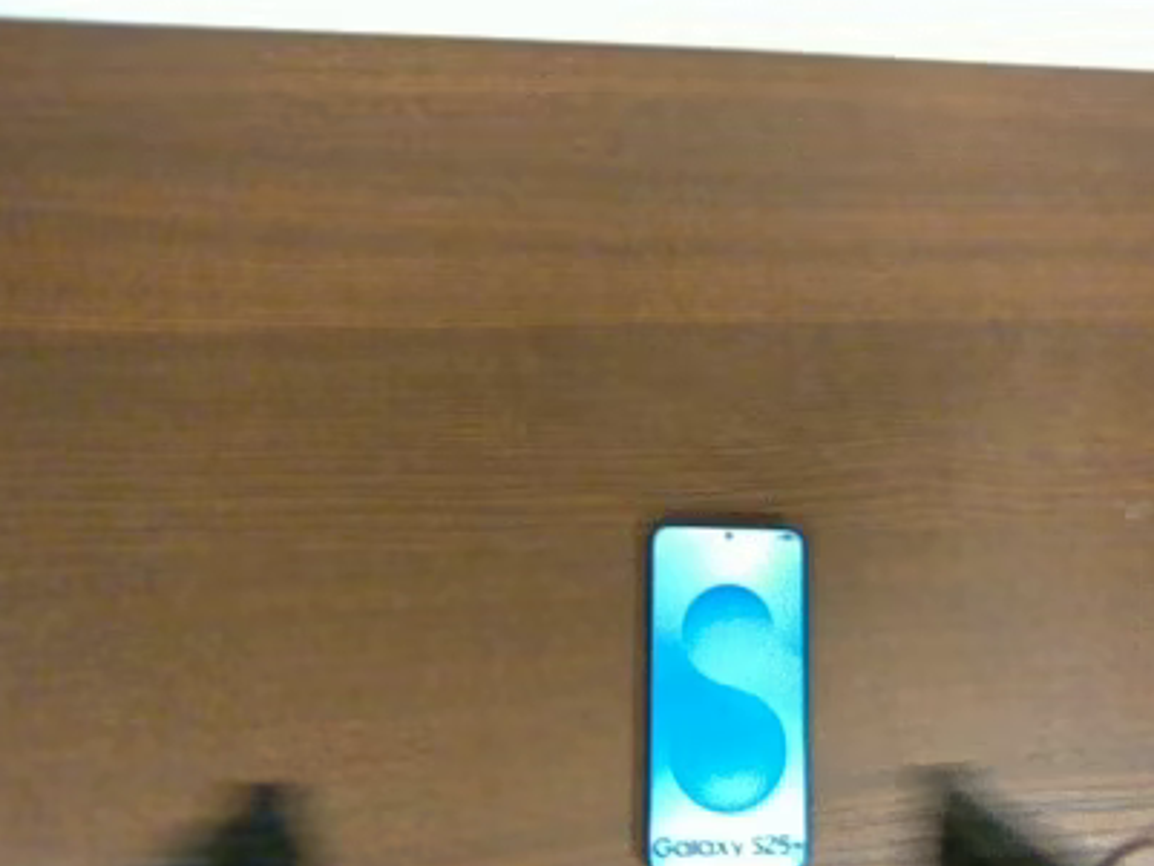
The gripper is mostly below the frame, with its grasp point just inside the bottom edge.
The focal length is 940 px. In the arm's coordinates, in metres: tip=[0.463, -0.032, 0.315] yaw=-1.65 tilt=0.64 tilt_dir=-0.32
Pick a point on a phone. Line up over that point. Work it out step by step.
Phone: pixel (729, 605)
Spot straight below the gripper: (485, 693)
Offset right in the picture ≈ 0.110 m
Offset up in the picture ≈ 0.041 m
Picture right, in the arm's axes = (cos(yaw), sin(yaw)) = (cos(-1.65), sin(-1.65)) = (-0.079, -0.997)
Picture up, in the arm's axes = (-sin(yaw), cos(yaw)) = (0.997, -0.079)
Move = offset right × picture right + offset up × picture up = 0.110 × (-0.079, -0.997) + 0.041 × (0.997, -0.079) = (0.032, -0.113) m
Goal = tip + move = (0.463, -0.032) + (0.032, -0.113) = (0.495, -0.145) m
Length of the move = √(0.032² + (-0.113)²) = 0.117 m
Lined up before moving (within 0.02 m)? 0.117 ≥ 0.02, so no
